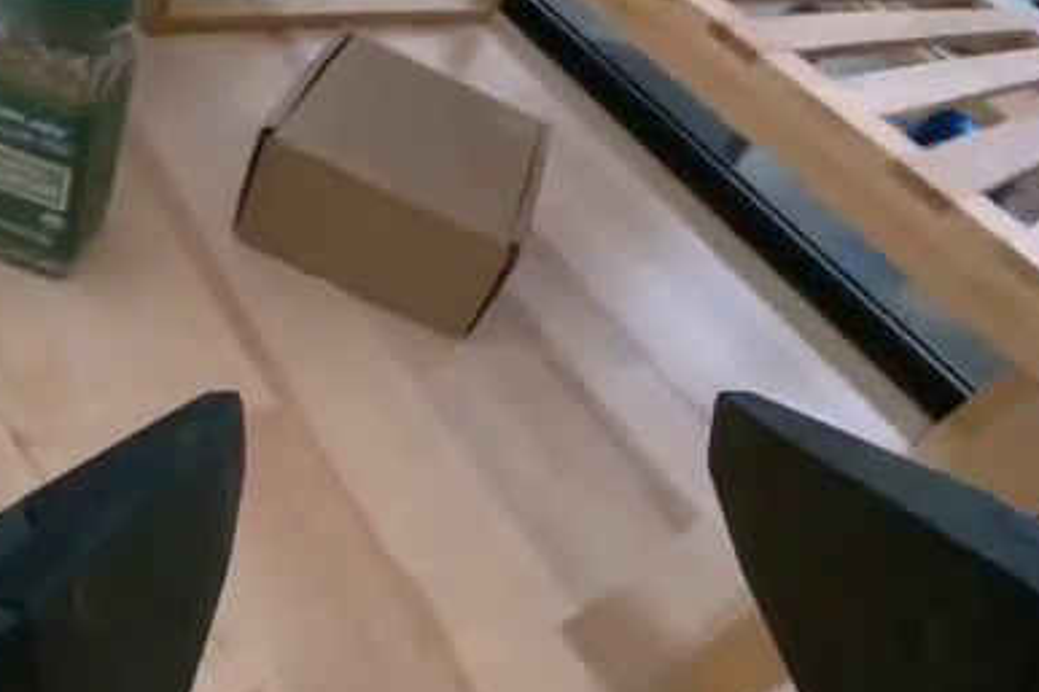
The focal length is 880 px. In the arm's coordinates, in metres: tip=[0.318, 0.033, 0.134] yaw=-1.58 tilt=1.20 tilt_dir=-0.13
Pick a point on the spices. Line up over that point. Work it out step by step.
Spices: at (47, 119)
Where the gripper would land: below the image
Offset right in the image: about -0.097 m
Offset up in the image: about 0.151 m
Image right, in the arm's axes = (cos(yaw), sin(yaw)) = (cos(-1.58), sin(-1.58)) = (-0.009, -1.000)
Image up, in the arm's axes = (-sin(yaw), cos(yaw)) = (1.000, -0.009)
Move = offset right * image right + offset up * image up = -0.097 * (-0.009, -1.000) + 0.151 * (1.000, -0.009) = (0.152, 0.096) m
Goal = tip + move = (0.318, 0.033) + (0.152, 0.096) = (0.470, 0.129) m
Length of the move = sqrt(0.152^2 + 0.096^2) = 0.180 m
Already lined up (within 0.02 m)? 0.180 >= 0.02, so no
